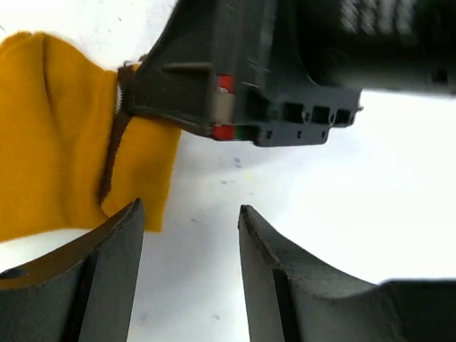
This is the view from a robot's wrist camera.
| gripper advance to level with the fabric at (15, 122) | 40 millimeters |
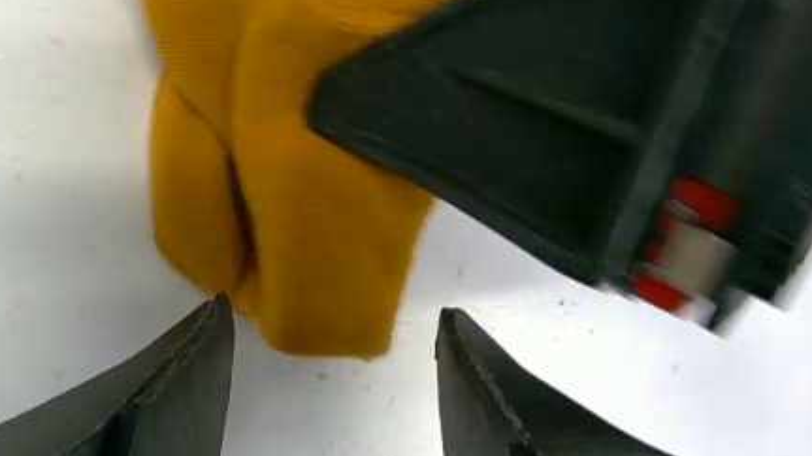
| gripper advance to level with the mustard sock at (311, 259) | 22 millimeters |
